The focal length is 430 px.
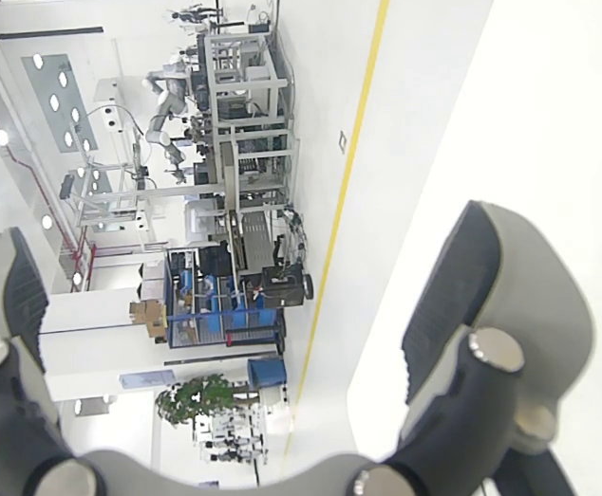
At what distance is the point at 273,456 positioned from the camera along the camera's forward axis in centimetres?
677.1

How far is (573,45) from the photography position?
28.3 centimetres

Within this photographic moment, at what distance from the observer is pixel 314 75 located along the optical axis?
3330 millimetres

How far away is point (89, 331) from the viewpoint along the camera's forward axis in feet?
18.423

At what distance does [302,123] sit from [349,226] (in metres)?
1.354

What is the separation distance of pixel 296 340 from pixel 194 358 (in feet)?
5.094

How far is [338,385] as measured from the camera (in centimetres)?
365.0

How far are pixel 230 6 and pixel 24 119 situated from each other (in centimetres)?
314.1

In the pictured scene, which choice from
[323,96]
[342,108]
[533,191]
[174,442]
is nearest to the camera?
[533,191]

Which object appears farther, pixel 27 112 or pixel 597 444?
pixel 27 112

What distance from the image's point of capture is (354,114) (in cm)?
263.4

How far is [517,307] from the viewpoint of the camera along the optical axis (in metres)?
0.088

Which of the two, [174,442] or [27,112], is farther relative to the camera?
[174,442]

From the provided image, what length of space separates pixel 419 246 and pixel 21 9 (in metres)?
6.050

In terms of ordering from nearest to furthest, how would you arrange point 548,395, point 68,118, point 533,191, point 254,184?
point 548,395, point 533,191, point 254,184, point 68,118

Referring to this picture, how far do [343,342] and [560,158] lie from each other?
3.170 m

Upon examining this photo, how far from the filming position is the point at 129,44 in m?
5.002

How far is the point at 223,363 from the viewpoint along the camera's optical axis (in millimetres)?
5860

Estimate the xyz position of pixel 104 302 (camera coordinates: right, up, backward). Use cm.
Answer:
(-286.4, -77.3, -584.4)

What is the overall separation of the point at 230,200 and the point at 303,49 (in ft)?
5.737

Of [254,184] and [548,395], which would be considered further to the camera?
[254,184]

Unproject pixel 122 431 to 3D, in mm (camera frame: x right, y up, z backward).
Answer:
(-2881, -2890, -6689)

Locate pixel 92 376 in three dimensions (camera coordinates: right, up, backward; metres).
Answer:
(-2.791, -1.700, -5.423)
